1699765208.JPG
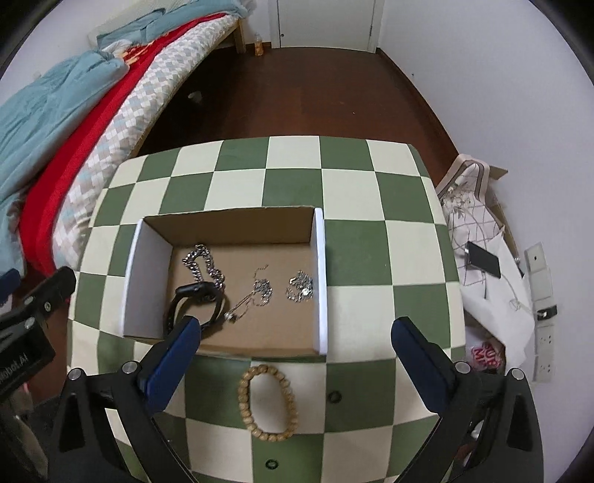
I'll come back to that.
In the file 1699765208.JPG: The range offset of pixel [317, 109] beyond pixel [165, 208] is 720 mm.
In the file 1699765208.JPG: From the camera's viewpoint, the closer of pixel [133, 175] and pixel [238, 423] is pixel [238, 423].
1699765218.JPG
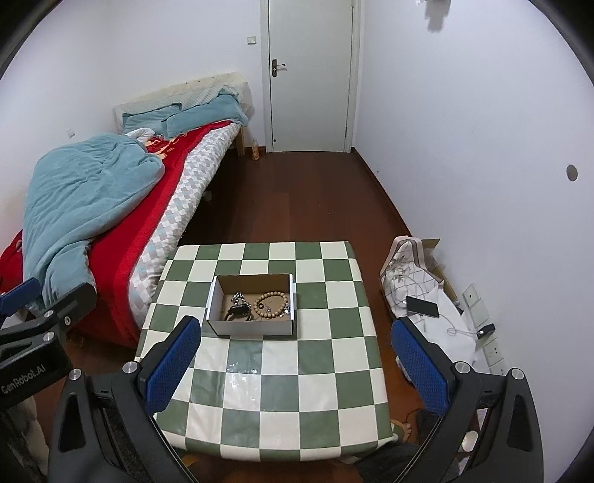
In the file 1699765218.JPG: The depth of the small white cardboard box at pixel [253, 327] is 449 mm.
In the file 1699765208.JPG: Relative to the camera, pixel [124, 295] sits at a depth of 162 mm.
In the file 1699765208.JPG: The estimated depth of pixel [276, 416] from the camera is 187 mm.
